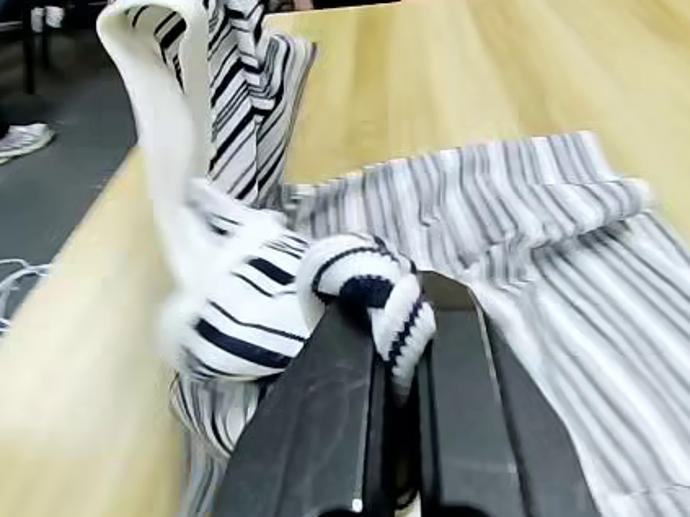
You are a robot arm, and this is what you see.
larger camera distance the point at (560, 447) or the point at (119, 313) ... point at (119, 313)
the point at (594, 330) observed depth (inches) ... 8
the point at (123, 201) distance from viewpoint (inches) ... 15
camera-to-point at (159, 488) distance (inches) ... 8
